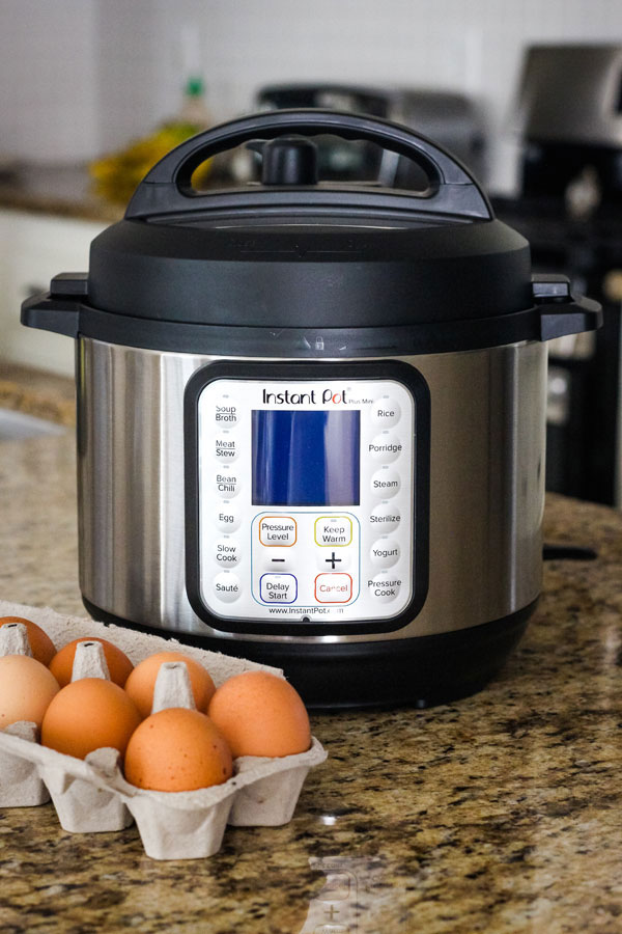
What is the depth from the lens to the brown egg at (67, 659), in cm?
114.2
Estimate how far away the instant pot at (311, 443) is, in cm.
116.7
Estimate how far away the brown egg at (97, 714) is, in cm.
107.9
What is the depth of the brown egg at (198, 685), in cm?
111.7
